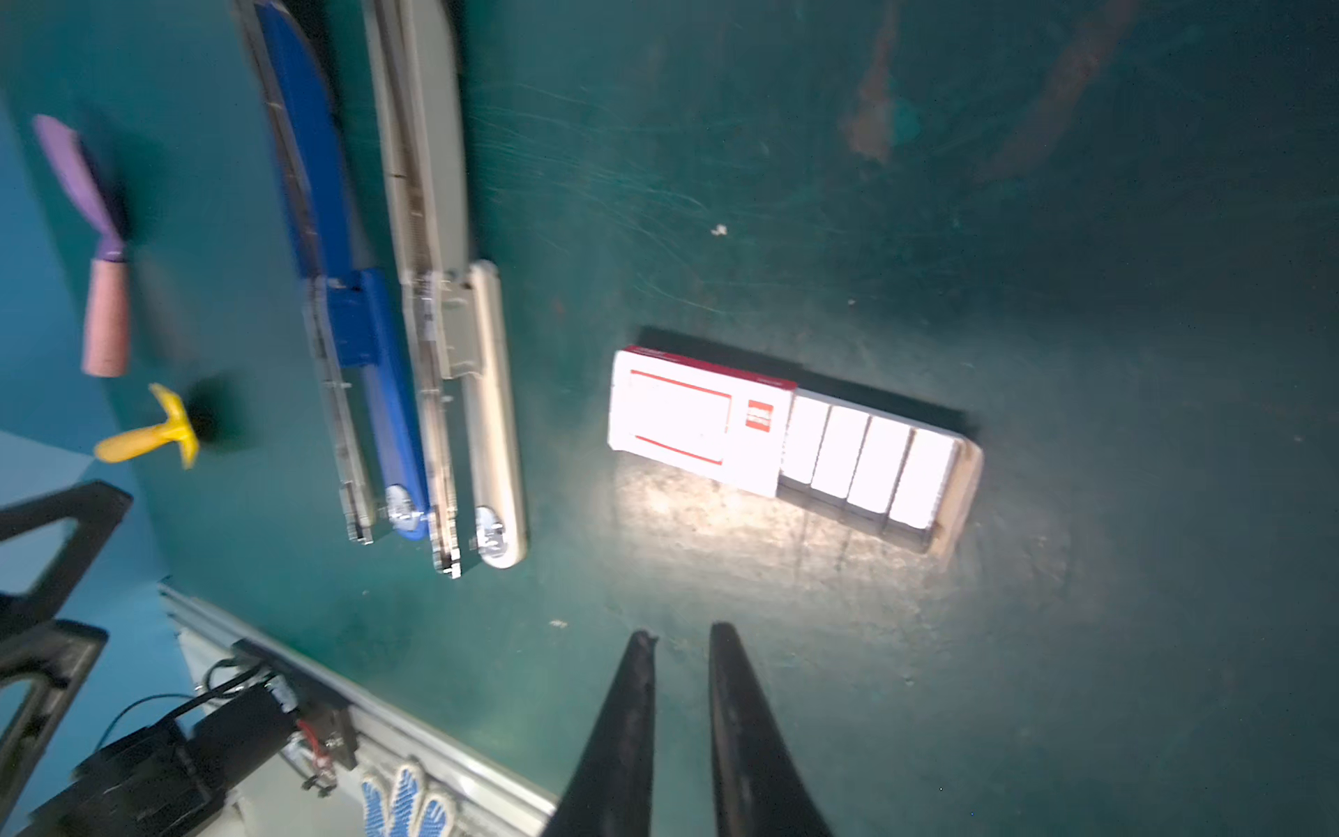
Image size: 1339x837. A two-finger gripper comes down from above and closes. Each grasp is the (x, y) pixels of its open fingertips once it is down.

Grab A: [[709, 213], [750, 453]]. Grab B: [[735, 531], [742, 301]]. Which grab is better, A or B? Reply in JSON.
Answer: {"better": "B", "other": "finger_hits_object"}

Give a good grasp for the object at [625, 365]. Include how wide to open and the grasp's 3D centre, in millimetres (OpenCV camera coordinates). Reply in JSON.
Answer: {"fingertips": [[754, 510], [782, 345]], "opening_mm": 61, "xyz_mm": [34, 17, 170]}

